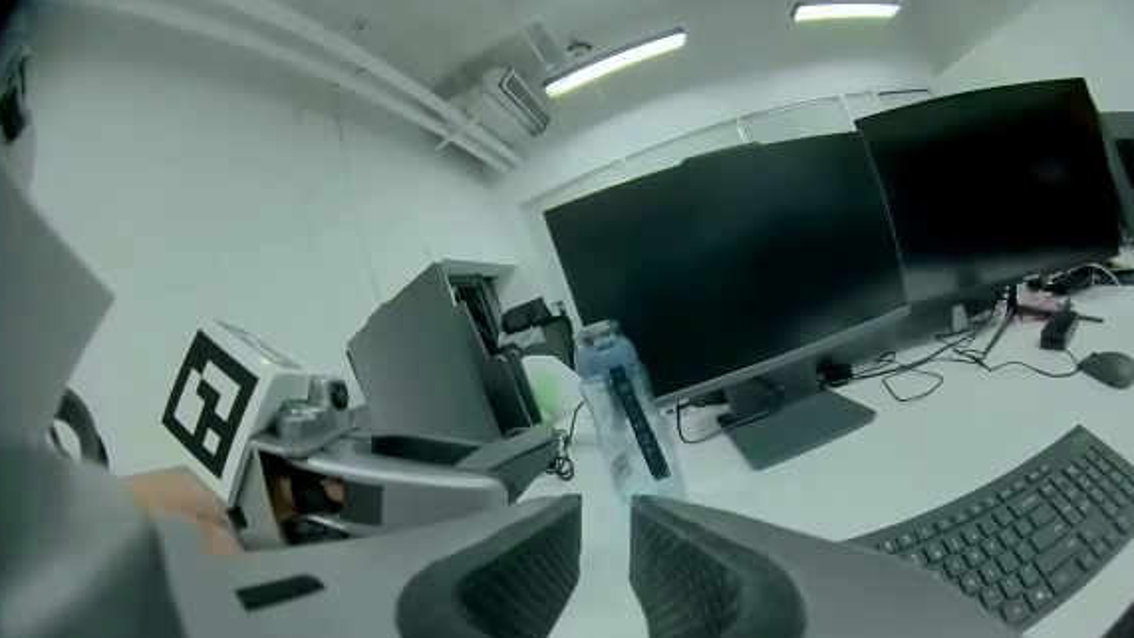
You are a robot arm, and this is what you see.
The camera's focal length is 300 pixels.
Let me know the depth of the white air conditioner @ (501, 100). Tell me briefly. Roughly 206.8 cm from the viewpoint.
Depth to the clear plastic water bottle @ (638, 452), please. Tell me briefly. The depth is 31.7 cm.
